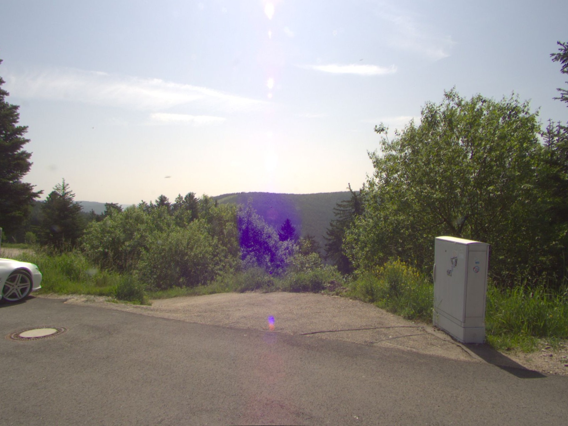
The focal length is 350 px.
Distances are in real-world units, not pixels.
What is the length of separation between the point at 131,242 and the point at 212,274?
7255 millimetres

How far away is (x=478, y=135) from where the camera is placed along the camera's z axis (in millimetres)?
11034

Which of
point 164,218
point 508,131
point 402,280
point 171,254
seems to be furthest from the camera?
point 164,218

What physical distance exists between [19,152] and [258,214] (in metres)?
13.0

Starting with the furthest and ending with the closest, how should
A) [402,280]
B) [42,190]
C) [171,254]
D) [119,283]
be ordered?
[42,190], [171,254], [119,283], [402,280]

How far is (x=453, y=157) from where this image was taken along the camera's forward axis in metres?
9.94

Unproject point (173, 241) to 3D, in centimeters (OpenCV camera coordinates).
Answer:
(-475, 120, 1468)

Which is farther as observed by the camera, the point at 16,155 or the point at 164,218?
the point at 164,218

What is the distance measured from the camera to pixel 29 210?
17365 millimetres

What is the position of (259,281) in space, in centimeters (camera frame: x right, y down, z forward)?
(-65, 176, 924)

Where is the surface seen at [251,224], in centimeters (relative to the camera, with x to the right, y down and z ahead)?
(-185, 67, 1980)

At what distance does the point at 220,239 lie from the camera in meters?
18.6

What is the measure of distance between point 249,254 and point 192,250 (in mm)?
3181

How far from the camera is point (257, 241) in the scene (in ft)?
62.6

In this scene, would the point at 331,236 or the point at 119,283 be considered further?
the point at 331,236

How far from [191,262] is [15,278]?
27.5 ft

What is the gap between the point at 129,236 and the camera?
22.6 metres

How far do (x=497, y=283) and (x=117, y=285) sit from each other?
7.76m

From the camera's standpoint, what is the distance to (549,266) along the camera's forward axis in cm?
1269

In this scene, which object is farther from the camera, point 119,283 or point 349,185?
point 349,185

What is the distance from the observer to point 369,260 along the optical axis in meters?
13.3

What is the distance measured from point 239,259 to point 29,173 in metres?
12.2

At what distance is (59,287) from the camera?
8038mm
